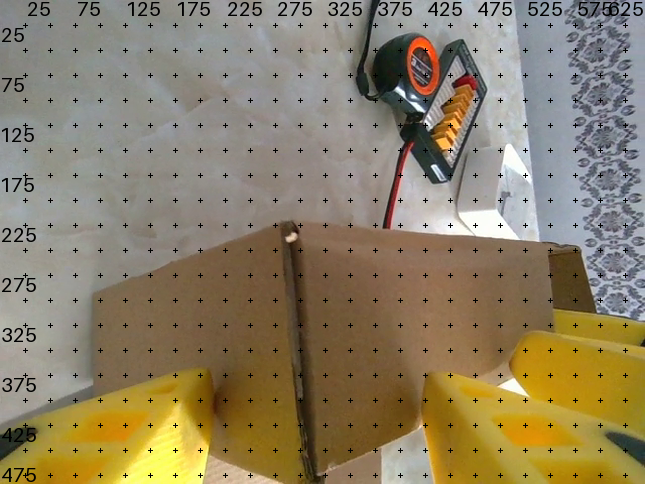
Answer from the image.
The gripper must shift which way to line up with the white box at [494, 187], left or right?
Right, as far as I can tell.
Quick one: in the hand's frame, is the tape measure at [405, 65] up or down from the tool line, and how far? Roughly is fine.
A correction of 6 centimeters up.
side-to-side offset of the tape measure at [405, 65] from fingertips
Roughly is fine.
Approximately 7 centimeters to the right.
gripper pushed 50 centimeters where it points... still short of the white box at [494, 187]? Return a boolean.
false
